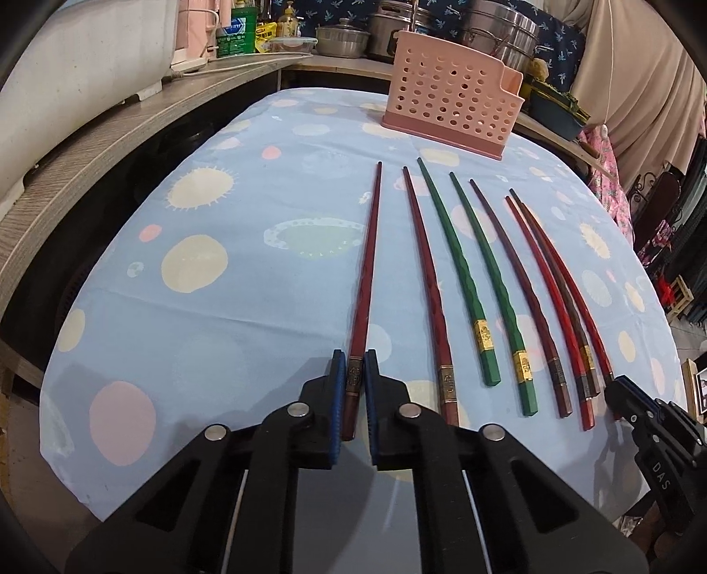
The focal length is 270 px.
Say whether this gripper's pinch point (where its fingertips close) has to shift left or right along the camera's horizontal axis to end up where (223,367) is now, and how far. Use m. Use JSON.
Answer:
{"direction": "left", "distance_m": 0.063}

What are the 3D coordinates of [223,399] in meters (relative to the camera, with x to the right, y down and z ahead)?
(-0.061, 0.053, 0.108)

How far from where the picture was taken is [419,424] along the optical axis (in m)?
0.071

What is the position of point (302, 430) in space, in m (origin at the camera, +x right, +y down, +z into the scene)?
(-0.016, 0.043, 0.072)

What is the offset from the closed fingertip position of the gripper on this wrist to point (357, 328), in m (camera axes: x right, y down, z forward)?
(0.002, -0.013, 0.010)

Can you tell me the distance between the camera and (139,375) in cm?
10.4

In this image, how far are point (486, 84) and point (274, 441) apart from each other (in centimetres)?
40.0

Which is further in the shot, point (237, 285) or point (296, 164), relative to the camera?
point (296, 164)

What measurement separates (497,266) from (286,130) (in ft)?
0.901

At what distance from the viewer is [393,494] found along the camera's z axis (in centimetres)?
9.2

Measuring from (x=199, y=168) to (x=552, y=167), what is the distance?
579 millimetres

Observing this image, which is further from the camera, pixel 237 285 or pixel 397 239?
pixel 397 239

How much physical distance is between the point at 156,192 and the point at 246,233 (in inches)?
4.83

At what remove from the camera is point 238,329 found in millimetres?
131

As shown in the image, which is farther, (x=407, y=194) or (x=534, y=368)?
(x=407, y=194)

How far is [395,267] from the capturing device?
17.0cm

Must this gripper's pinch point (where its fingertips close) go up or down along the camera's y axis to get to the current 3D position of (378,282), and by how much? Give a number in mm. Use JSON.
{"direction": "up", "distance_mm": 37}

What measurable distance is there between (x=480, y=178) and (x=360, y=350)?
24.8 centimetres

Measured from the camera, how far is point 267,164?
228 mm

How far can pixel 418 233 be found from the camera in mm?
190

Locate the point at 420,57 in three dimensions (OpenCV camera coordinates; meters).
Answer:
(0.081, -0.283, 0.239)

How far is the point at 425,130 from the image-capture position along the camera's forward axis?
12.55 inches

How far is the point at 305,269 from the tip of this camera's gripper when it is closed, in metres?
0.061

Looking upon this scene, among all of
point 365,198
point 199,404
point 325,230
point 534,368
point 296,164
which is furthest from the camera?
point 296,164

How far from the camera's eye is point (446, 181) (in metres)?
0.250

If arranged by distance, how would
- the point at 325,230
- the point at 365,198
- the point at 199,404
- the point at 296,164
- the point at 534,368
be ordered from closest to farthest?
the point at 199,404 < the point at 534,368 < the point at 325,230 < the point at 365,198 < the point at 296,164

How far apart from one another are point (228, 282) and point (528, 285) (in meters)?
0.205
